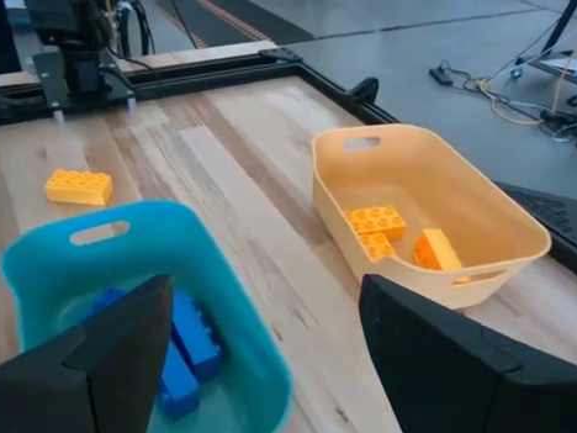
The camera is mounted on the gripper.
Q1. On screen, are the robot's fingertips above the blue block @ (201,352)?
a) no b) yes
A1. b)

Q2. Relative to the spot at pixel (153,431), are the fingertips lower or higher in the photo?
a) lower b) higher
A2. b)

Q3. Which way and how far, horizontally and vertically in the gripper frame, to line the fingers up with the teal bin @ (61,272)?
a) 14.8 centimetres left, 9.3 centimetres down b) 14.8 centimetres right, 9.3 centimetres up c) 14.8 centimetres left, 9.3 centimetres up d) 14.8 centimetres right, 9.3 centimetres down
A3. a)

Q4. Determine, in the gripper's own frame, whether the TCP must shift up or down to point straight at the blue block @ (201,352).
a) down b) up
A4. a)

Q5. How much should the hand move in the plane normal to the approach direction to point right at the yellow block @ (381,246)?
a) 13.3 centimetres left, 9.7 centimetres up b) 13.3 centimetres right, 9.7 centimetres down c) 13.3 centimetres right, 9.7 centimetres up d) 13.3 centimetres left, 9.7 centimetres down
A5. b)

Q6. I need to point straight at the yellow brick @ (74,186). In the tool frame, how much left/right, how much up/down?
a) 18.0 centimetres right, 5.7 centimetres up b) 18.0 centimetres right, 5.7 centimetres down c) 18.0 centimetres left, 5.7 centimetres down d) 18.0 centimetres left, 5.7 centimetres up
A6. c)

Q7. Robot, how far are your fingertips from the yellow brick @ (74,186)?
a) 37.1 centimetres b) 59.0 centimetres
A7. a)

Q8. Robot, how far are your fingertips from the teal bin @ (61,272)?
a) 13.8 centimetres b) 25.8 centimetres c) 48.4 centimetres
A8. b)

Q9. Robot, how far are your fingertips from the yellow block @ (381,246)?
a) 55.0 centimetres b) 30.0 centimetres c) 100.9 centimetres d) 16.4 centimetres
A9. b)

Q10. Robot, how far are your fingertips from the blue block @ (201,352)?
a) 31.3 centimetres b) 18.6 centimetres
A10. b)

